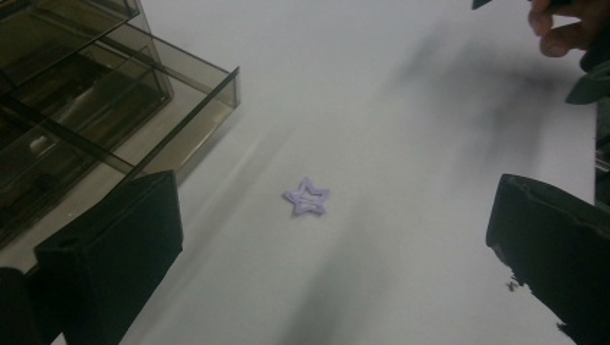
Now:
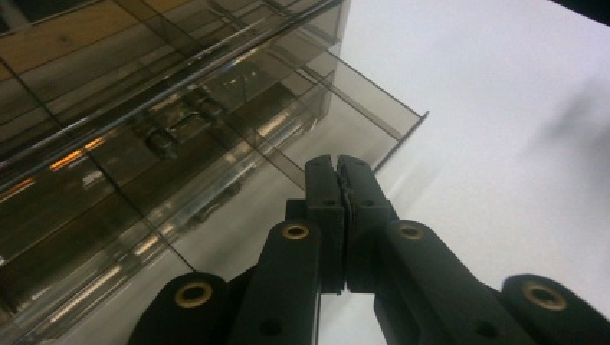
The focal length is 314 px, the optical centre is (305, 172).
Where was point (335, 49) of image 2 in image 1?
[140, 23]
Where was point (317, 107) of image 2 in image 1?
[155, 87]
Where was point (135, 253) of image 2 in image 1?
out of view
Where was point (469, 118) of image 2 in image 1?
[324, 75]
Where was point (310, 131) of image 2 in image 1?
[156, 116]
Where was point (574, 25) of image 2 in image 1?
out of view
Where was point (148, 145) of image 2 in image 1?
out of view
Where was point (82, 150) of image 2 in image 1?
out of view
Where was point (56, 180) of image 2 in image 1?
on the gripper
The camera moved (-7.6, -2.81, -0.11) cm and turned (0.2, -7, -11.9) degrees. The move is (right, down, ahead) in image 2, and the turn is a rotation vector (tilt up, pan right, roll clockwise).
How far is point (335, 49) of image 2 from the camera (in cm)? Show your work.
Same point in image 1: (140, 23)
Lens distortion: small
With the camera's turn undone = (140, 23) rotated by (-0.2, 7, 11.9) degrees = (218, 6)
Shift in x = 218 - 335 = -117 px
Pixels from centre = 218 - 305 = -87 px
Depth = (focal length * move right - pixels from centre * move ahead) / shift = (314 * (-7.6) - (-87) * (-0.11)) / (-117) = (-2386.4 - 9.57) / (-117) = -2395.97 / (-117) = 20.5 cm
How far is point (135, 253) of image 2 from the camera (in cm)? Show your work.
Same point in image 1: out of view, so can't triangulate
Depth by eye ~ 17.0 cm
